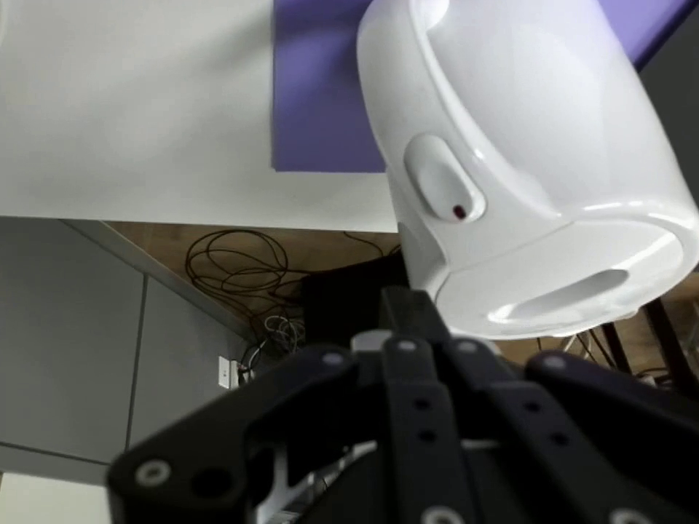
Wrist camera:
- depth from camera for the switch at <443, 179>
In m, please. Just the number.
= 0.192
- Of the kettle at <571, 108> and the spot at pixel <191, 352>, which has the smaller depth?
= kettle at <571, 108>
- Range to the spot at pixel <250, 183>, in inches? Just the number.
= 17.1
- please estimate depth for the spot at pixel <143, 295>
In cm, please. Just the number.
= 169.7
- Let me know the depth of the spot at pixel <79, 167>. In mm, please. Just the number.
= 398
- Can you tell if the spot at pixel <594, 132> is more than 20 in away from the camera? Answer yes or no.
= no
